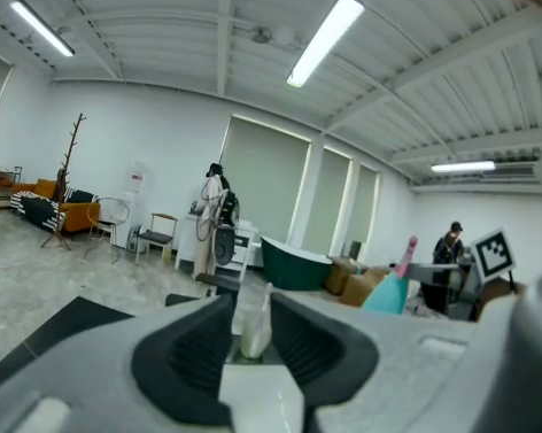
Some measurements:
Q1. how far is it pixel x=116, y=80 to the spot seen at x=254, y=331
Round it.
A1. roughly 4.0 m

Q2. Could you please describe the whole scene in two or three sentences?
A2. This is a wide-angle view of a bright room with white walls, a white ribbed ceiling and long ceiling lights. The gripper is in the foreground over a pale surface, with a pink and teal object to the right. Further back are seating, a coat stand, a green tub, covered windows and a person in dark clothing.

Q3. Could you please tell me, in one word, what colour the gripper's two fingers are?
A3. Black

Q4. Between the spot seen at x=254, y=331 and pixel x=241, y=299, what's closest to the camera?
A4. the spot seen at x=254, y=331

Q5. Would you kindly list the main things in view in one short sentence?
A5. In view are a gripper, a pale work surface, a pink and teal object, chairs, an orange sofa, a coat stand, a green tub, cardboard boxes, a black-and-white square marker and a person.

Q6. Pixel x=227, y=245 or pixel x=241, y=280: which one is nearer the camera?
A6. pixel x=227, y=245

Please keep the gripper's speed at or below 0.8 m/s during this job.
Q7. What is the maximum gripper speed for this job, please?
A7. The maximum gripper speed is 0.8 m/s.

